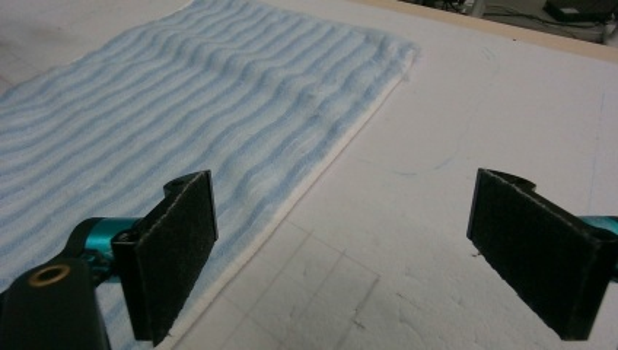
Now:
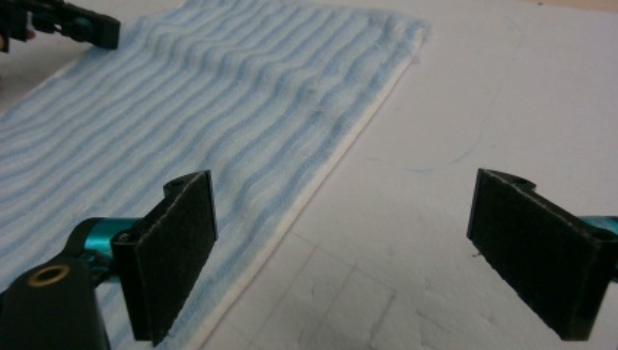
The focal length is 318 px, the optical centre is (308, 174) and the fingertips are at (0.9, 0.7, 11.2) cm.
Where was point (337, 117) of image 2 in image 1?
[333, 121]
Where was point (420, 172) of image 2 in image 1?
[405, 175]
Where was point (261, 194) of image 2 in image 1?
[261, 184]
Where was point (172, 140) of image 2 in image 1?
[175, 130]
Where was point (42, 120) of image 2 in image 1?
[41, 101]
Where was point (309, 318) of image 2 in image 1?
[301, 296]
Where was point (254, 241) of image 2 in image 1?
[253, 225]
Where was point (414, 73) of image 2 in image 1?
[403, 89]
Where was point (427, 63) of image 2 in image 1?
[415, 81]
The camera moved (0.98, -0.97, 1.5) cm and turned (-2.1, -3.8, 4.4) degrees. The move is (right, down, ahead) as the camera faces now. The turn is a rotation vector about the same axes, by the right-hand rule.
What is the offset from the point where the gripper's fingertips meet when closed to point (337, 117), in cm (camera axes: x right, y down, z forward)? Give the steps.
Same point in image 1: (333, 121)
Lens distortion: small
With the camera's turn undone = (333, 121) rotated by (2.1, 3.8, -4.4) degrees = (350, 106)
Disparity in x = 350 - 337 = 13 px
Pixels from centre = 350 - 308 = 42 px
Depth = (focal length * move right - pixels from centre * move ahead) / disparity = (318 * 0.98 - 42 * 1.5) / 13 = (311.64 - 63) / 13 = 248.64 / 13 = 19.1 cm
Right of the camera = (x - centre x) * depth / focal length = (337 - 308) * 19.1 / 318 = 1.7 cm
Down from the camera = (y - centre y) * depth / focal length = (117 - 174) * 19.1 / 318 = -3.4 cm
Offset = (right, down, depth) - fingertips = (1.7, -3.4, 19.1) - (0.9, 0.7, 11.2) = (0.8, -4.1, 7.9) cm
Would closing now pinch that exact spot? no
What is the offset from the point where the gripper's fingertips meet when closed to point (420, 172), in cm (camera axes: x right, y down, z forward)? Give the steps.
Same point in image 1: (405, 175)
Lens distortion: small
With the camera's turn undone = (405, 175) rotated by (2.1, 3.8, -4.4) degrees = (428, 155)
Disparity in y = 155 - 172 = -17 px
Pixels from centre = 155 - 174 = -19 px
Depth = (focal length * move down - pixels from centre * move ahead) / disparity = (318 * (-0.97) - (-19) * 1.5) / (-17) = (-308.46 - (-28.5)) / (-17) = -279.96 / (-17) = 16.5 cm
Right of the camera = (x - centre x) * depth / focal length = (420 - 308) * 16.5 / 318 = 5.8 cm
Down from the camera = (y - centre y) * depth / focal length = (172 - 174) * 16.5 / 318 = -0.1 cm
Offset = (right, down, depth) - fingertips = (5.8, -0.1, 16.5) - (0.9, 0.7, 11.2) = (4.9, -0.8, 5.3) cm
Would closing now pinch that exact spot? no
